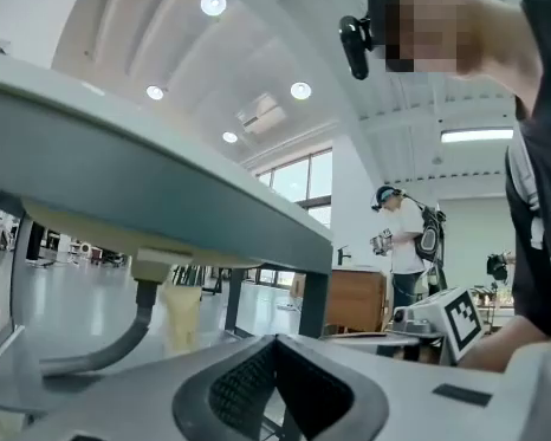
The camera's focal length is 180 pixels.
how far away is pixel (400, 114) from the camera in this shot Maybe 196.1cm.
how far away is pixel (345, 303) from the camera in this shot Maybe 98.7cm.
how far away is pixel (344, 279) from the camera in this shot Maybe 104.2cm.
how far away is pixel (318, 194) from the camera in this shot Maybe 541.4cm.
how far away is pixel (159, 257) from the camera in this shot Maybe 24.3cm.
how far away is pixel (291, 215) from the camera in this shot Maybe 31.6cm.
